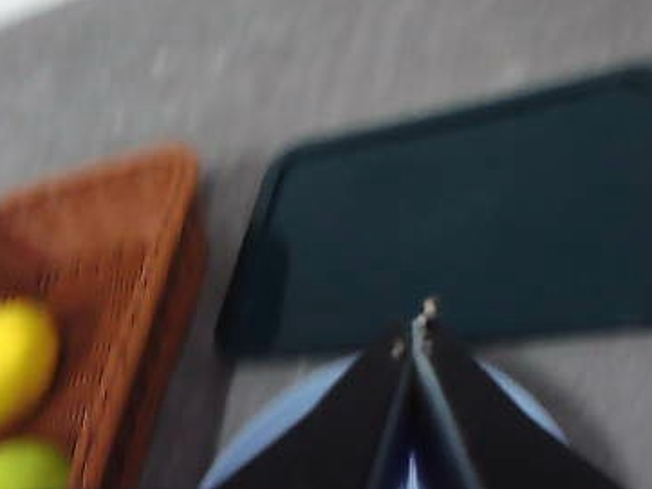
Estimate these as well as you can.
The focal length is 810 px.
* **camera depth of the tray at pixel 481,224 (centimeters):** 42
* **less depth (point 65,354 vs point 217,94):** point 65,354
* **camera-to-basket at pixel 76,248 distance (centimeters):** 59
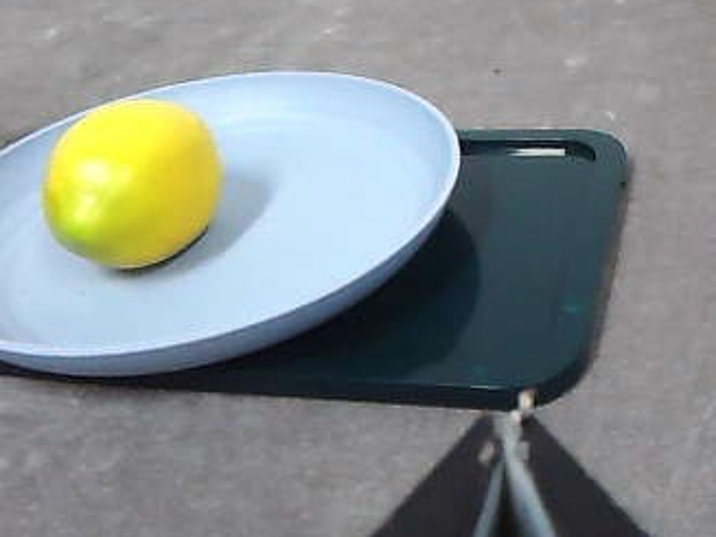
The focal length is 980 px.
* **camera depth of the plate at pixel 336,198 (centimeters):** 39
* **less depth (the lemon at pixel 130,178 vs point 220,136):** lemon at pixel 130,178
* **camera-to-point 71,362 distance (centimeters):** 32
